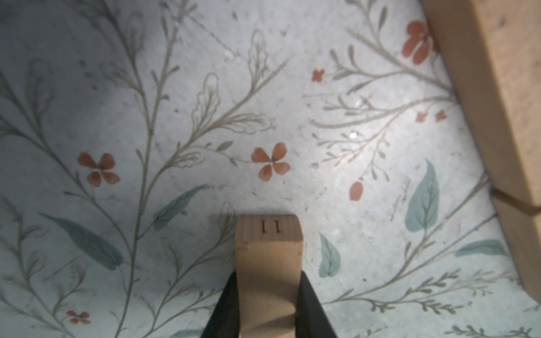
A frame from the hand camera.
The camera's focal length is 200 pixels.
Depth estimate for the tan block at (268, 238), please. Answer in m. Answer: Roughly 0.071 m.
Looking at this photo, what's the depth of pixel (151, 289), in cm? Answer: It's 9.4 cm away.
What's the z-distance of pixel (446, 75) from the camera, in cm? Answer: Looks like 6.3 cm.
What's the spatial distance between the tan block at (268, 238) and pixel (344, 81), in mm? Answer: I get 56 mm.
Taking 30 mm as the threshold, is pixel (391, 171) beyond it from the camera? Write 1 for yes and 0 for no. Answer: 1
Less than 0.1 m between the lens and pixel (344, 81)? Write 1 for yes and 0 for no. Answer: 1
